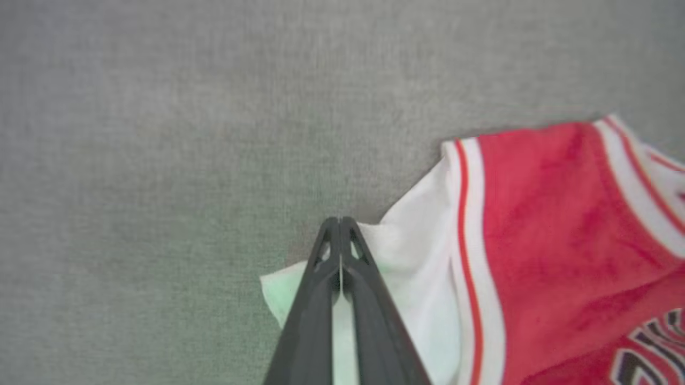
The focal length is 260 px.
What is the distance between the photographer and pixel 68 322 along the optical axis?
123 millimetres

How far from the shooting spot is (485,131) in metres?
0.144

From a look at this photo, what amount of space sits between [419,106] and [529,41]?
85mm

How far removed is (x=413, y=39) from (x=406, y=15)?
1.6 centimetres

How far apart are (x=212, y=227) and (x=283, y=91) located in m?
0.078

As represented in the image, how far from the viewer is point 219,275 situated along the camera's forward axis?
127mm

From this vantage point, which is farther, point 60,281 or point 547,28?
point 547,28

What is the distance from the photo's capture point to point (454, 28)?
149 millimetres

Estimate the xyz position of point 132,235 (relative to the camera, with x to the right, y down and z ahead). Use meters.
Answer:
(-0.101, 0.024, 0.124)

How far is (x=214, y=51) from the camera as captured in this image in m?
0.136

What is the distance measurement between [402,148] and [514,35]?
101 mm

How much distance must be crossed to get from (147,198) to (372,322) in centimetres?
12.4

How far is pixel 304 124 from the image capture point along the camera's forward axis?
13.5cm

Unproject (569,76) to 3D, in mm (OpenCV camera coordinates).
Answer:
(140, -67, 152)

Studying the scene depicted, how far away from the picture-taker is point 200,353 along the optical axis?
12.6cm

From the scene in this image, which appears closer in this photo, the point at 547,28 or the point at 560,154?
the point at 560,154

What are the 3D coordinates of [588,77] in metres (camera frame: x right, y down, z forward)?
(0.154, -0.067, 0.154)

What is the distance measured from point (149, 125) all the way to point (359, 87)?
0.110m

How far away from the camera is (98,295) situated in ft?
0.404

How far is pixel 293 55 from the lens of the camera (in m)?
0.139
